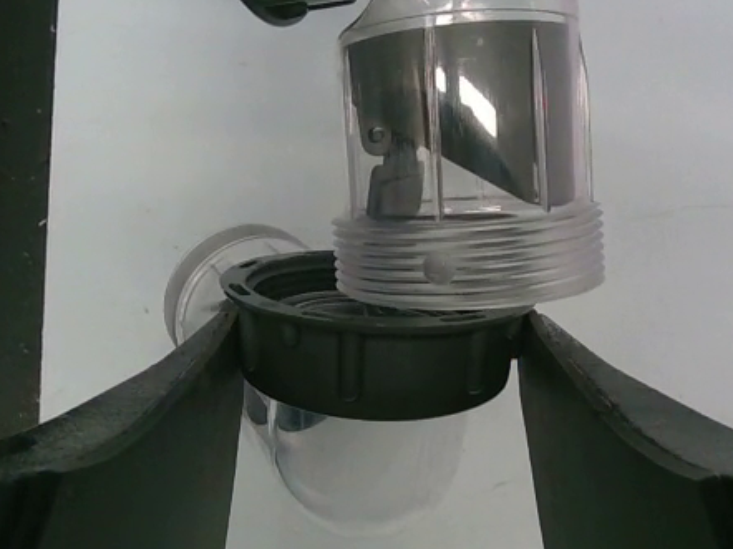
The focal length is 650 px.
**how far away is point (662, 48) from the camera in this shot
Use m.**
0.522

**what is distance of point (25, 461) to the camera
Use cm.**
7.0

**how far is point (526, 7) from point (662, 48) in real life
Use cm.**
47.9

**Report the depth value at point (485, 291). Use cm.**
12.0

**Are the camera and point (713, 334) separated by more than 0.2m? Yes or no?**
yes

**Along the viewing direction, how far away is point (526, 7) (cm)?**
11.8

